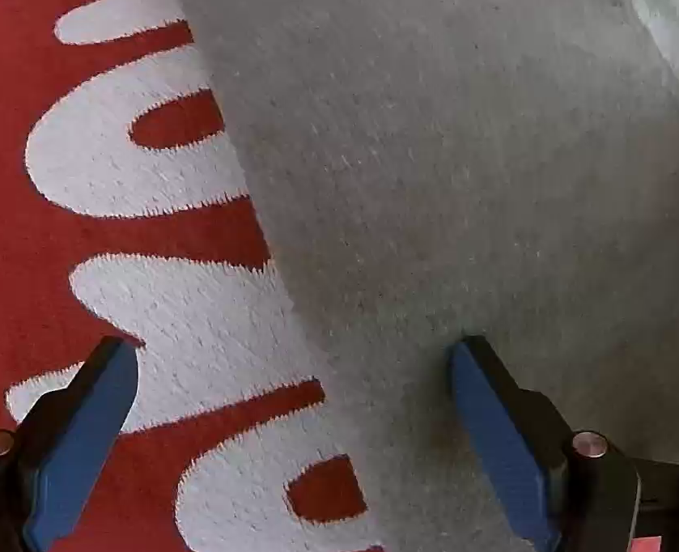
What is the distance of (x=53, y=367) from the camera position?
0.15 meters

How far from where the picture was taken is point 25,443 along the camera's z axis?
6.8 centimetres

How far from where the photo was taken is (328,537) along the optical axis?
6.44 inches

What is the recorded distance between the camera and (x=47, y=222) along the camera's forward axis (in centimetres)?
15.9

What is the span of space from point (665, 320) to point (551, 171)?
2.34 inches

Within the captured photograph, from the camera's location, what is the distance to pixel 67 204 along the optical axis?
0.16 meters

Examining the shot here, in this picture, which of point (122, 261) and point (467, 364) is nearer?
point (467, 364)

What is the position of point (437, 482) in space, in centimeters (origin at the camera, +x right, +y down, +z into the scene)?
(2.5, 5.3, 11.8)

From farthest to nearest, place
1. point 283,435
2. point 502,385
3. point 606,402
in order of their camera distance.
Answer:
point 283,435 > point 606,402 > point 502,385

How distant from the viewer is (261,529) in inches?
6.30

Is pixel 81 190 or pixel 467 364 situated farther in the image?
pixel 81 190

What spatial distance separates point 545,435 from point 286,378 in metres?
0.10

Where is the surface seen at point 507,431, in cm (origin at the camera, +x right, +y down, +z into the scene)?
(3.0, 2.9, 8.4)

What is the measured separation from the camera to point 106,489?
153 millimetres

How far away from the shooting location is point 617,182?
13.2cm

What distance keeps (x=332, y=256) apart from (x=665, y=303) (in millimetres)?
103

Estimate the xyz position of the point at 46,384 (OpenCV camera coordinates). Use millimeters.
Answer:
(-102, 42, 154)

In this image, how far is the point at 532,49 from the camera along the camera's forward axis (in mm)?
134

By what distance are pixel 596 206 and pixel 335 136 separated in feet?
0.25

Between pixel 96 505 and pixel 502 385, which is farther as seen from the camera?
pixel 96 505

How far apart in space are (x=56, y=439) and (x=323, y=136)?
0.312ft

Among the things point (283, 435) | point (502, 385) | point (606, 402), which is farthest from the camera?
point (283, 435)

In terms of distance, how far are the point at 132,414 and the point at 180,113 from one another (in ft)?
0.36
